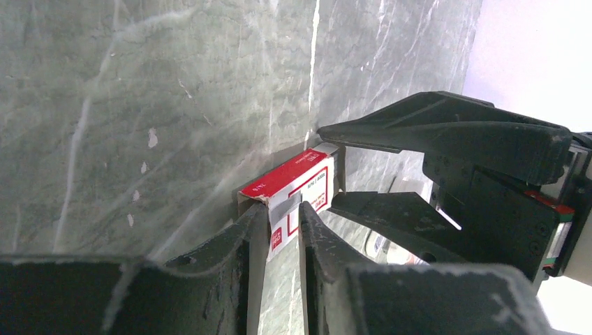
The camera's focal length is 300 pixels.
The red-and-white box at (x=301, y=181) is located 2.1 centimeters from the end effector's fingertips.
